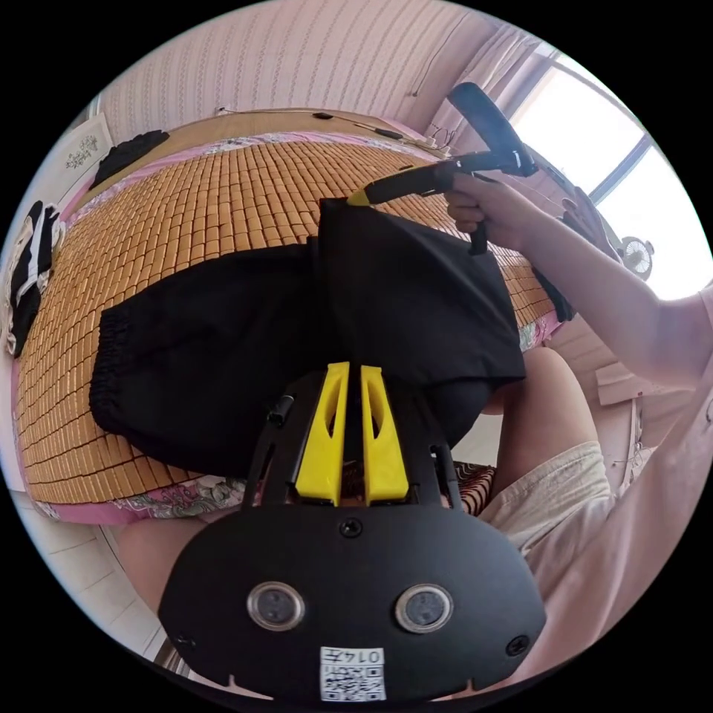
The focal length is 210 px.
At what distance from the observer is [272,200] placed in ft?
1.16

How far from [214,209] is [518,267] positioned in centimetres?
90.7

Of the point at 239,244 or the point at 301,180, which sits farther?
the point at 301,180

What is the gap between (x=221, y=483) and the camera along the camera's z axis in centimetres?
19.8

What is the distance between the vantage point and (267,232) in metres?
0.32

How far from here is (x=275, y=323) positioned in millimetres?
250

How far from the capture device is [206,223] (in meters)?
0.29

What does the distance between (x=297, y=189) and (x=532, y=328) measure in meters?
0.72

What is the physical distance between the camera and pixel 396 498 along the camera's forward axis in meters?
0.06

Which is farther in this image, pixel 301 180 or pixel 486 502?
pixel 301 180

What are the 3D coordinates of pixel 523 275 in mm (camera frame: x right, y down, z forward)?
(574, -308, 560)

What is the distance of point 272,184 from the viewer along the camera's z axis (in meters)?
0.37

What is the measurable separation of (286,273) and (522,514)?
492 millimetres

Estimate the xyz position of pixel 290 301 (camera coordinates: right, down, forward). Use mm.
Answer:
(-93, -84, 265)

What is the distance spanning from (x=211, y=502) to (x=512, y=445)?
19.72 inches

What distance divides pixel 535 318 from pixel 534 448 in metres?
0.41

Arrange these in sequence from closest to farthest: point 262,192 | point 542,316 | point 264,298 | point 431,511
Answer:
point 431,511, point 264,298, point 262,192, point 542,316

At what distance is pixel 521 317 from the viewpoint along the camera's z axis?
455 millimetres

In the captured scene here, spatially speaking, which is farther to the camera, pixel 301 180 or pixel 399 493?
pixel 301 180

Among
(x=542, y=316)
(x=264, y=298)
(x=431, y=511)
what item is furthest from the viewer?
(x=542, y=316)

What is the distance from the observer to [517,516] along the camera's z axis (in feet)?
0.66

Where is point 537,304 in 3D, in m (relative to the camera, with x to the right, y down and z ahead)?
(0.579, -0.192, 0.520)

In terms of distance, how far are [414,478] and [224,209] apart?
21.05 inches
